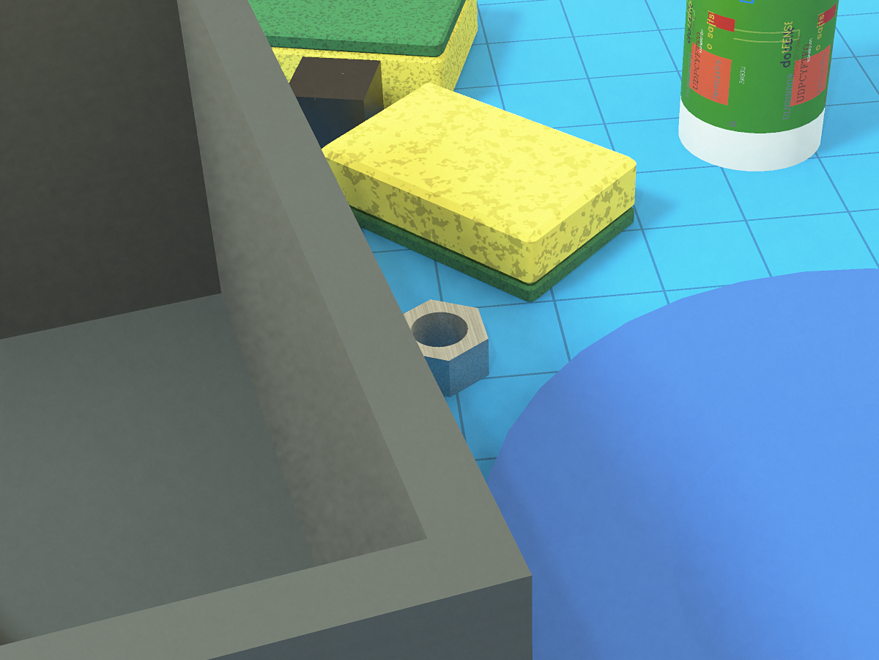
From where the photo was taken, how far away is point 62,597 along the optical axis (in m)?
0.39

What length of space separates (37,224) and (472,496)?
0.25 meters

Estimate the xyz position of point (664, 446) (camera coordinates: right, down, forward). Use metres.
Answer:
(0.059, 0.031, 0.414)

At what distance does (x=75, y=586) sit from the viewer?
0.39 meters

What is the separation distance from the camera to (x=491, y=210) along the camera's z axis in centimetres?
47.7

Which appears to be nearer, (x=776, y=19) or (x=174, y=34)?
(x=174, y=34)

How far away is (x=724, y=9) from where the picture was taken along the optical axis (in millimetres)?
504

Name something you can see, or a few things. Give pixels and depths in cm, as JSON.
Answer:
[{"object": "sponge", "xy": [483, 189], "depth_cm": 48.7}]

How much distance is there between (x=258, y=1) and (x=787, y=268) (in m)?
0.23

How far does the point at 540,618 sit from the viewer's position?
0.36 metres

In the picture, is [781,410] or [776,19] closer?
[781,410]

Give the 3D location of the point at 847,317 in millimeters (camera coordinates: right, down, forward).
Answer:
(117, -3, 449)

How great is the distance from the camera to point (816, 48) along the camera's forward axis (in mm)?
512

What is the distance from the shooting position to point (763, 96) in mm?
518

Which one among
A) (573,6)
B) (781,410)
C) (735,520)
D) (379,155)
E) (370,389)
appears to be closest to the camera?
(370,389)

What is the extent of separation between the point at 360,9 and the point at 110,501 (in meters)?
0.24

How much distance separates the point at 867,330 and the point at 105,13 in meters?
0.23

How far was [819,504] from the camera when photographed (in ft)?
1.32
